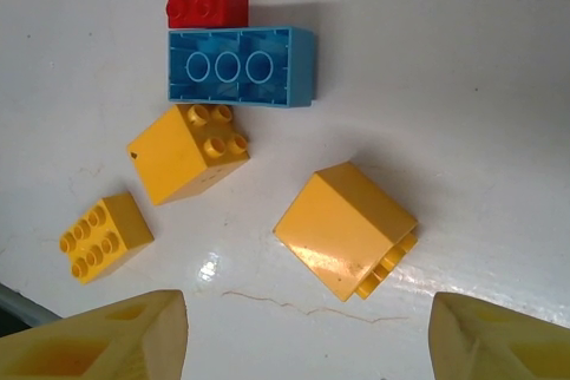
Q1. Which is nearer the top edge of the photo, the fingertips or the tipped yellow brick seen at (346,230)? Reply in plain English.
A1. The tipped yellow brick seen at (346,230) is closer to the top edge than the fingertips.

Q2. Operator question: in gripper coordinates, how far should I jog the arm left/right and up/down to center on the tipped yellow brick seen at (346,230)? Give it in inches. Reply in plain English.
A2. The alignment correction needed for the tipped yellow brick seen at (346,230) in the gripper frame is 0.5 in right and 1.1 in down.

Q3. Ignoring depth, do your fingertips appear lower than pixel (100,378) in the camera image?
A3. No.

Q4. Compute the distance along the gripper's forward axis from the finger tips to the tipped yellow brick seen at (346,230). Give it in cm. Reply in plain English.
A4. Along the tool axis, the tipped yellow brick seen at (346,230) sits beyond the tool tip by 6.5 cm.

